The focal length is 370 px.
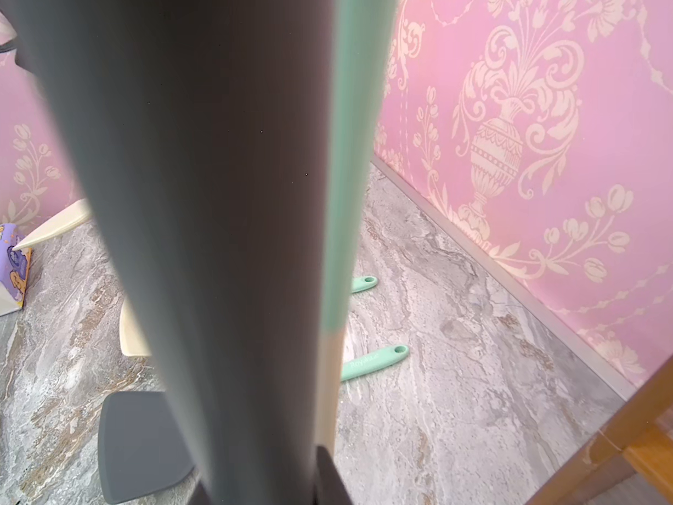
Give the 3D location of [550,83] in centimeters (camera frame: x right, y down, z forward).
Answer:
(21.5, -16.4, 44.0)

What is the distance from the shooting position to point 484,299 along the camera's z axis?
1.626 feet

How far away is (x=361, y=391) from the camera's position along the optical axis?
1.286 ft

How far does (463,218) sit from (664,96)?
0.885 ft

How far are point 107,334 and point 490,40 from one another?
0.575 meters

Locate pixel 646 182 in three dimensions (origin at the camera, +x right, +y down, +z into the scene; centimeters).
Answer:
(26.4, -5.6, 38.5)

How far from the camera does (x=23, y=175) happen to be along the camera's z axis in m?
0.552

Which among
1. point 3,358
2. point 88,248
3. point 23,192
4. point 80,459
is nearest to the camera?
point 80,459

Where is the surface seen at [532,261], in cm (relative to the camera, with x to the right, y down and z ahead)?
(23.4, 1.1, 51.5)

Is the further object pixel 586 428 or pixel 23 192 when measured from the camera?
pixel 23 192

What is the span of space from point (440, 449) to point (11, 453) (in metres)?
0.414

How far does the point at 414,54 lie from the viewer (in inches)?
24.37

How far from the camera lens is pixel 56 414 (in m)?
0.339

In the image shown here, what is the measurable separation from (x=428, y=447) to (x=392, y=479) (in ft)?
0.149

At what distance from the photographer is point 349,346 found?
1.413ft

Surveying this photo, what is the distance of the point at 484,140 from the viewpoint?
53.7cm

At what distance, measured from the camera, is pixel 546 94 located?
1.464 feet

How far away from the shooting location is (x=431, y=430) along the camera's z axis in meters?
0.370

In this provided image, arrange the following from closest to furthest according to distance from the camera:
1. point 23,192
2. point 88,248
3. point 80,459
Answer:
point 80,459, point 88,248, point 23,192

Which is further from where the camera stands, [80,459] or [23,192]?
[23,192]

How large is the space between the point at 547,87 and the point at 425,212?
227 mm

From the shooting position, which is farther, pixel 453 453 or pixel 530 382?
pixel 530 382

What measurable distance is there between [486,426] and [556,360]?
0.116 metres
